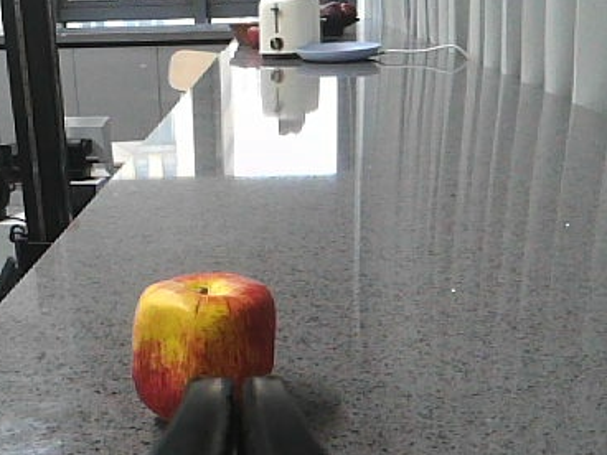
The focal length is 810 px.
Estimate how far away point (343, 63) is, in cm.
211.7
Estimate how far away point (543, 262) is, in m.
0.599
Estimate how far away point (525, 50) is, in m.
1.592
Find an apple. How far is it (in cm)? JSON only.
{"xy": [205, 333], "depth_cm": 36.0}
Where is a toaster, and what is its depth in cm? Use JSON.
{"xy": [289, 23], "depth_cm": 226.9}
